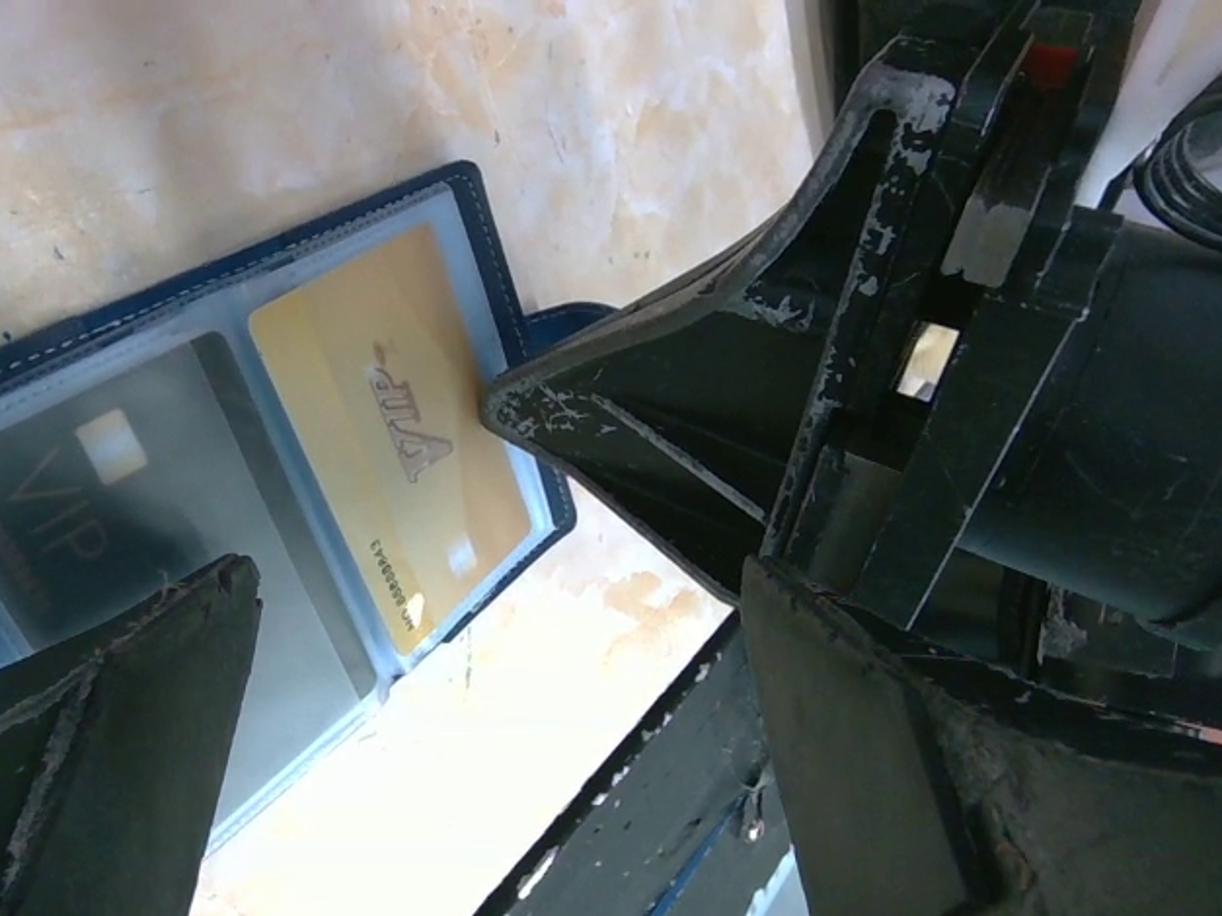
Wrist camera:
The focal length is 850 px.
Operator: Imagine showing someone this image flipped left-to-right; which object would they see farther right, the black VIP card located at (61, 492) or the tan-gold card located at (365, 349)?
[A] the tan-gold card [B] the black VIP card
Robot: B
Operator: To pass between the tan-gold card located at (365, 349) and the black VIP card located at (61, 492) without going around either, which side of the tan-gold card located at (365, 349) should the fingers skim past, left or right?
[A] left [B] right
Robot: A
